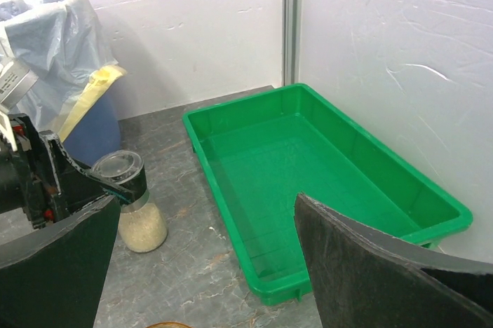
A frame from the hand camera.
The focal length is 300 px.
Does a leftward nudge carry the jar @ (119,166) toward the centre or away from the centre of the image? Away from the centre.
If I rotate the picture 90 degrees clockwise, is the gripper below or above the jar? Below.
